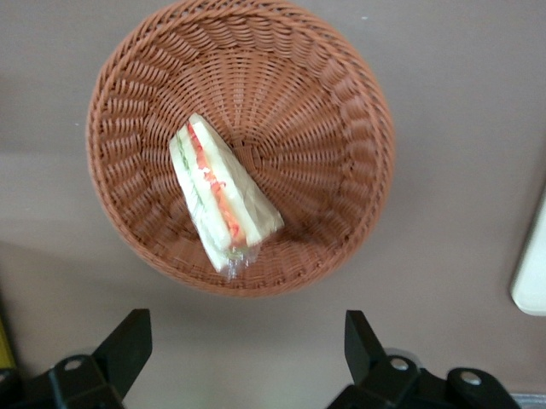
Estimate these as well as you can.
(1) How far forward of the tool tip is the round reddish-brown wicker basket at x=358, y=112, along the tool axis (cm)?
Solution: 16.9 centimeters
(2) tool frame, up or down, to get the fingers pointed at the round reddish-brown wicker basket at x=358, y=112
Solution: up
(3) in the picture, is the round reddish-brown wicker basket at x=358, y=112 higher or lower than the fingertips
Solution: higher
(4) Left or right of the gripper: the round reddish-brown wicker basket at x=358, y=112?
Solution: right
